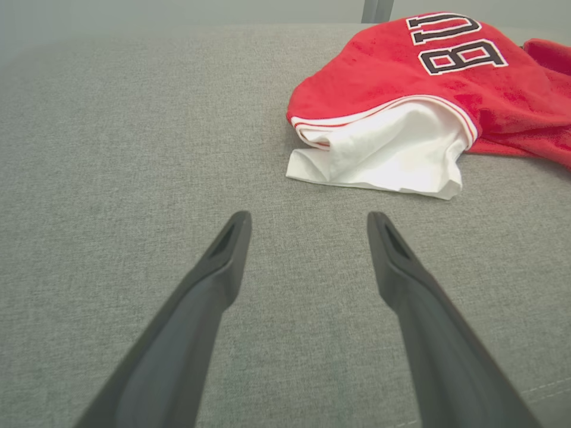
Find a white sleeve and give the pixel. <389, 154>
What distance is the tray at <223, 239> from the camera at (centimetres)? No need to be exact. tray not visible
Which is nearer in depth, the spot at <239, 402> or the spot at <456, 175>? the spot at <239, 402>
